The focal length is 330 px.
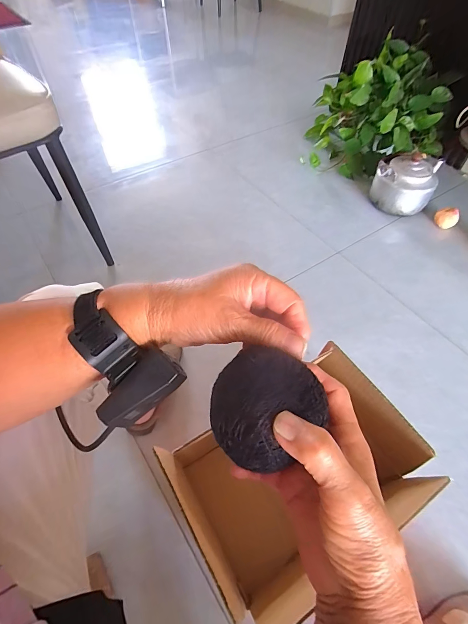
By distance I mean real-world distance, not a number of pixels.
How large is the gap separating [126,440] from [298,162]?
1.17m

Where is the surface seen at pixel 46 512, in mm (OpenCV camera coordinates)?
(-167, 179, 291)

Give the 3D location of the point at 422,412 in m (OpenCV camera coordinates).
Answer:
(0.447, 0.238, 0.775)

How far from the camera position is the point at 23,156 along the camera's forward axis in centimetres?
105.0

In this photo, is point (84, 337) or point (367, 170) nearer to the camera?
point (84, 337)

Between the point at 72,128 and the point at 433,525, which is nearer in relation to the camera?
the point at 433,525

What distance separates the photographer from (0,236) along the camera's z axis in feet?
4.01

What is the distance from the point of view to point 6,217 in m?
1.19

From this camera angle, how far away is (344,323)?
904mm

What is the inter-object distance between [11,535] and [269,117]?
2000 mm

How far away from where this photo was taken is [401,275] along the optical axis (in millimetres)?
1047

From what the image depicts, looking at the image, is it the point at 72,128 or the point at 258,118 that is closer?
the point at 72,128

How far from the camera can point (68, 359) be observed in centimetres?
25.9

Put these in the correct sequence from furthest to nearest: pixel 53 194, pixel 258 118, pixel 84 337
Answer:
pixel 258 118, pixel 53 194, pixel 84 337

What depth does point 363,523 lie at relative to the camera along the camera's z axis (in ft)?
0.58

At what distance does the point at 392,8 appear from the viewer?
1304 mm

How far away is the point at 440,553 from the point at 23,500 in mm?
741

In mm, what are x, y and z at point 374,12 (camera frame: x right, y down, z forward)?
(599, -1275, 1390)

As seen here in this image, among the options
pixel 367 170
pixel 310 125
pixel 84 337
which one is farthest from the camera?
pixel 310 125

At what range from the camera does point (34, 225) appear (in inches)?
48.70

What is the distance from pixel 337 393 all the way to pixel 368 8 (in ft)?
6.03

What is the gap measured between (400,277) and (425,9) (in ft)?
3.36

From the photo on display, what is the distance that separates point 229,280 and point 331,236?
3.072 ft
